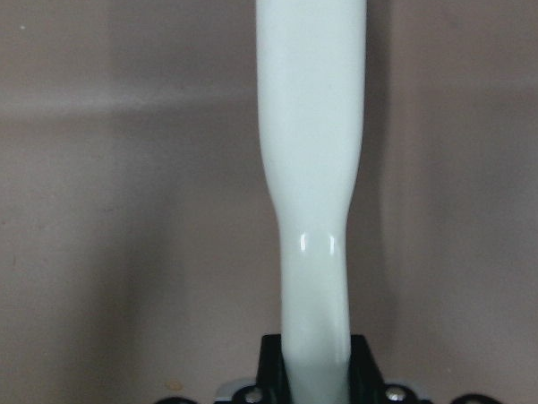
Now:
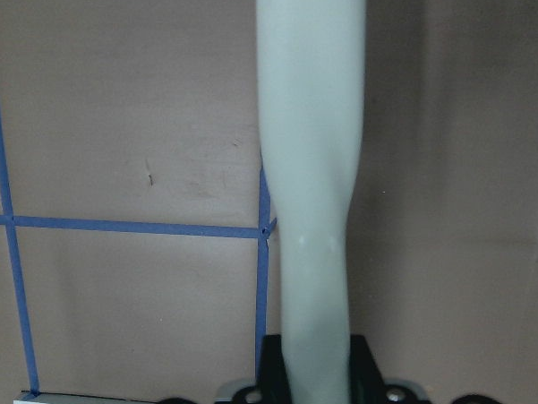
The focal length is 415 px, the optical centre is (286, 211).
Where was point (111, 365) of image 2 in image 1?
out of view
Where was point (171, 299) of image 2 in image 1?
out of view
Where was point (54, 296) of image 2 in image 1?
out of view
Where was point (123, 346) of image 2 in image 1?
out of view
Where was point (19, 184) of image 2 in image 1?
out of view
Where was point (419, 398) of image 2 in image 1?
on the gripper
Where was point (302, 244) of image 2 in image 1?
moved
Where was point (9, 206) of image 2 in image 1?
out of view
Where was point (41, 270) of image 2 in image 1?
out of view
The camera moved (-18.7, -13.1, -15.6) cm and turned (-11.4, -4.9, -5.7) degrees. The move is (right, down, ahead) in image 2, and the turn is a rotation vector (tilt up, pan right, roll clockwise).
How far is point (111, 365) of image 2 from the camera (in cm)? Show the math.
Same point in image 1: out of view, so can't triangulate
Depth: about 42.1 cm
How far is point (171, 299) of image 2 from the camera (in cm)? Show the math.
Same point in image 1: out of view, so can't triangulate
Depth: about 39.8 cm
